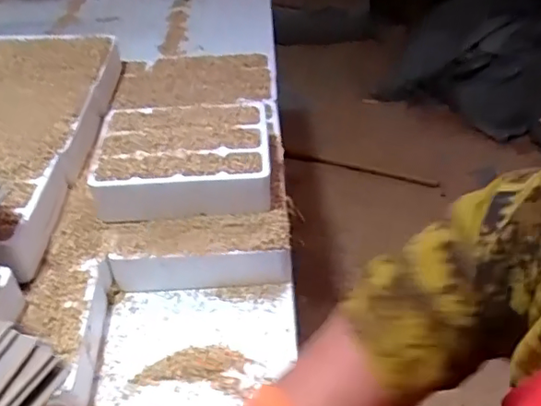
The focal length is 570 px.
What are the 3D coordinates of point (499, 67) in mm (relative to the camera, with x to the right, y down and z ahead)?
(923, -546, 2303)

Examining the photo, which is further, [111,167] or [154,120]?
[154,120]

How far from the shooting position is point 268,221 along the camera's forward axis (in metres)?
0.80

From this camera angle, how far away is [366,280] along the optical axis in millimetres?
377

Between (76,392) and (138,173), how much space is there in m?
0.29

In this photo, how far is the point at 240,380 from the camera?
701 mm

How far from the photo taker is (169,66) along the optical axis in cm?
117.3

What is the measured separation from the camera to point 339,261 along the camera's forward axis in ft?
6.11

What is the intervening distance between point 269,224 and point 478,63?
219.0 centimetres

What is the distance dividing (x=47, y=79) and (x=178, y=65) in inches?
11.99

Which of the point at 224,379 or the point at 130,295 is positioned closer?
the point at 224,379

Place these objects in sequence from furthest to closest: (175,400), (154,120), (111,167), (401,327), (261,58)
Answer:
(261,58)
(154,120)
(111,167)
(175,400)
(401,327)

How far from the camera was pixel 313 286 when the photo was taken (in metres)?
1.74

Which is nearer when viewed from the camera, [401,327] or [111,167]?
[401,327]

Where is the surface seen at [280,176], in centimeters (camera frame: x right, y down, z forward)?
(1.6, -4.2, 89.5)

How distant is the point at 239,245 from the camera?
78.3cm

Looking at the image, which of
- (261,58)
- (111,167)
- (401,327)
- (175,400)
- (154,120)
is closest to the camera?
(401,327)

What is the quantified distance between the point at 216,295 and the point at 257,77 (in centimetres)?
51.0

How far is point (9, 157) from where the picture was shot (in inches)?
31.27

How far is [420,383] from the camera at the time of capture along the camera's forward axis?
0.35 metres

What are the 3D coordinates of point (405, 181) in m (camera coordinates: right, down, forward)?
(0.589, -0.094, 2.474)

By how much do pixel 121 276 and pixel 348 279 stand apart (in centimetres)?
111.4

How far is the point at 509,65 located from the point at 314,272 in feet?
4.14
